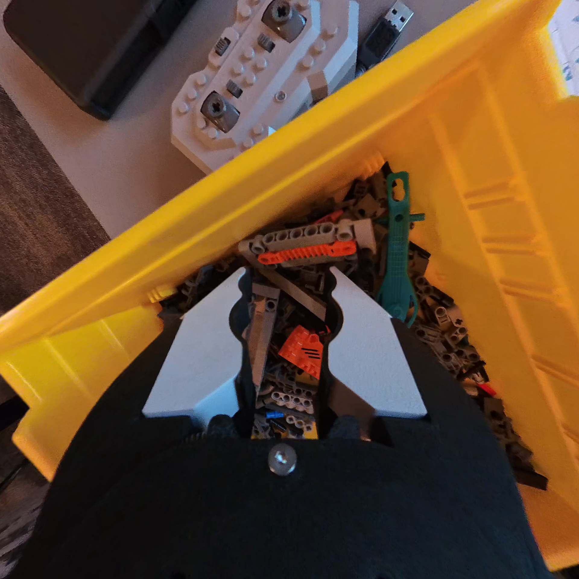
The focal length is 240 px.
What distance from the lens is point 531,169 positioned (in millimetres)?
82

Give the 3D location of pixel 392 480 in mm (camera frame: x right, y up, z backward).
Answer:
(20, -37, -47)

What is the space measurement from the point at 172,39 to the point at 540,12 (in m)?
0.180

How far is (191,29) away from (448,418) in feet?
0.752

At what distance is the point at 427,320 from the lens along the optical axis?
6.82 inches

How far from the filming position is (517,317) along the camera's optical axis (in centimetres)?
12.2

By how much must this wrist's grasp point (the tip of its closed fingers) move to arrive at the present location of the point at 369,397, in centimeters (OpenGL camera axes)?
(2.2, -4.4, 8.7)

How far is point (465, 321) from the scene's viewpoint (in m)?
0.166

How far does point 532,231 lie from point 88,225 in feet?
3.828

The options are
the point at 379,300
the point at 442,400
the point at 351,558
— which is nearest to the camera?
the point at 351,558

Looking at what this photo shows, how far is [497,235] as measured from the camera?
10.7 centimetres

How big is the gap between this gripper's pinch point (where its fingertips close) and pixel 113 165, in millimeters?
138

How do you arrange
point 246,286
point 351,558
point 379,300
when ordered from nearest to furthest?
1. point 351,558
2. point 246,286
3. point 379,300

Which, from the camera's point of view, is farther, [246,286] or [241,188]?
[246,286]

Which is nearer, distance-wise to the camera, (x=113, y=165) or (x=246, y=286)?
(x=246, y=286)

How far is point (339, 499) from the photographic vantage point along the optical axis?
45mm

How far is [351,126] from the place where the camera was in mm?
75

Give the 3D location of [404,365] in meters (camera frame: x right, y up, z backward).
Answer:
(0.035, -0.023, -0.074)

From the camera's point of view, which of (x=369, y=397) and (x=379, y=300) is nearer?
(x=369, y=397)

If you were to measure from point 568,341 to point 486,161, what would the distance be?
3.30 inches

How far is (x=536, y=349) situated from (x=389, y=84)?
0.142 metres

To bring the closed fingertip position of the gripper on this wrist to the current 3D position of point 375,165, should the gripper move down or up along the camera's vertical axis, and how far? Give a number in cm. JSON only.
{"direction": "up", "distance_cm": 5.4}

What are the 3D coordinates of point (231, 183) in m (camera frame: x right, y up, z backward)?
(-0.016, 0.030, -0.069)

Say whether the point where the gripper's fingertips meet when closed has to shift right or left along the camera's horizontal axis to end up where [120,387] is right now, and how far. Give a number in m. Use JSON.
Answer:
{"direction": "left", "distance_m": 0.047}

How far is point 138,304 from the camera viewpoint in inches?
6.08

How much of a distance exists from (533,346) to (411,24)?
7.50 inches

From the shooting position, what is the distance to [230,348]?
0.080 metres
